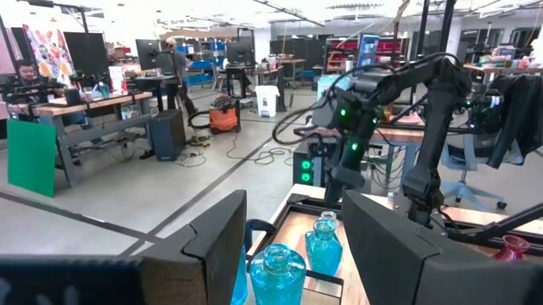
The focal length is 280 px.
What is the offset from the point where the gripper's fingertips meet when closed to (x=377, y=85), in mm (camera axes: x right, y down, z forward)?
(178, -143, 383)

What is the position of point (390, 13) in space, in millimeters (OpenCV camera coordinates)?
(2108, -2530, 4890)

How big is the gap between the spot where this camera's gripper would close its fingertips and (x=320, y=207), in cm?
77.3

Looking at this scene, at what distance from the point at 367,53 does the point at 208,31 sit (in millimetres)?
3777

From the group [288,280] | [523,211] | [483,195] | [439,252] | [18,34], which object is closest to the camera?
[439,252]

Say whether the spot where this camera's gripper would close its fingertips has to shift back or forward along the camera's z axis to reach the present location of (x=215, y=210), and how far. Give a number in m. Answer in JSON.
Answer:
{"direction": "back", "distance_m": 0.026}

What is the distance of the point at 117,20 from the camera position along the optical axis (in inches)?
192.23

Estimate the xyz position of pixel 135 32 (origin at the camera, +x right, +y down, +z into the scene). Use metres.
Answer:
(-2.590, -2.300, 5.122)

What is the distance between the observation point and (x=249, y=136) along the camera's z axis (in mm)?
4554

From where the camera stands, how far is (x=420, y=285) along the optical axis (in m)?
0.06

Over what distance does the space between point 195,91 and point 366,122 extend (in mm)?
6075

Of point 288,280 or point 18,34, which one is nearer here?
point 288,280

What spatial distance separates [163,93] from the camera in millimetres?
4264

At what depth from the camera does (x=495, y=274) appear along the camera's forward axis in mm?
43

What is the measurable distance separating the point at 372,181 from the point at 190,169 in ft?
6.87

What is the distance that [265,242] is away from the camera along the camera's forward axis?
70.7 centimetres

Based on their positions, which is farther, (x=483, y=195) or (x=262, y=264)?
(x=483, y=195)

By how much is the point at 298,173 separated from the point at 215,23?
4.29 meters

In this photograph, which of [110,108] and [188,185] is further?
[110,108]

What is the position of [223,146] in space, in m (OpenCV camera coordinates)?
(-0.741, -0.130, 4.116)

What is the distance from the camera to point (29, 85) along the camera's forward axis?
2.89 metres

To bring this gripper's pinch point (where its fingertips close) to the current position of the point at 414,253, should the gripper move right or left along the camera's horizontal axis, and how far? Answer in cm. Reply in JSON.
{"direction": "right", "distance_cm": 2.2}

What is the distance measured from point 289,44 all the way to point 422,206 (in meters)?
5.42

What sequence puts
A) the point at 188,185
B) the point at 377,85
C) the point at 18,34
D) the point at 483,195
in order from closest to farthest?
1. the point at 377,85
2. the point at 483,195
3. the point at 188,185
4. the point at 18,34

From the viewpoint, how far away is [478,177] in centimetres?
290.0

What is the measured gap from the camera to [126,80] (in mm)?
3614

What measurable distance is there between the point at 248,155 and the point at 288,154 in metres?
0.56
